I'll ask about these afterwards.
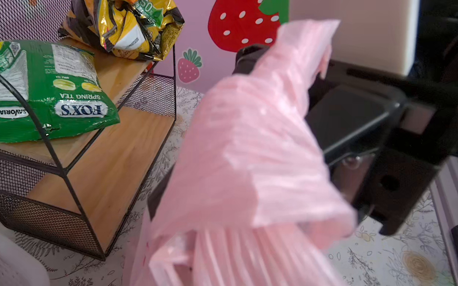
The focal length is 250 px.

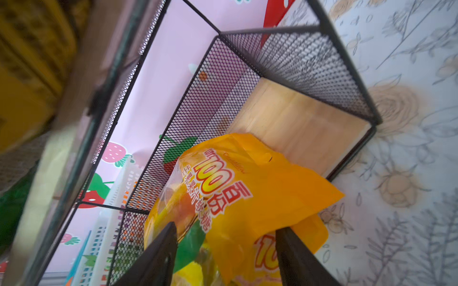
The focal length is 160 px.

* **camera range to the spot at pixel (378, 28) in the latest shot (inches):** 6
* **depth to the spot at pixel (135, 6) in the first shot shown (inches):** 12
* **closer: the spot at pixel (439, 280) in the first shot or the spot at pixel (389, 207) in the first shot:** spot at pixel (389, 207) in the first shot
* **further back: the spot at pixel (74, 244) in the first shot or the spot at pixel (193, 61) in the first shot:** spot at pixel (193, 61) in the first shot
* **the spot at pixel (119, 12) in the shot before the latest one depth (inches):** 10
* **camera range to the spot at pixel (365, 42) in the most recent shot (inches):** 6
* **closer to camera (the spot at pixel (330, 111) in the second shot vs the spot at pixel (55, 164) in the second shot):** spot at pixel (55, 164) in the second shot
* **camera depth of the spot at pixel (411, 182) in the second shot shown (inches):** 4
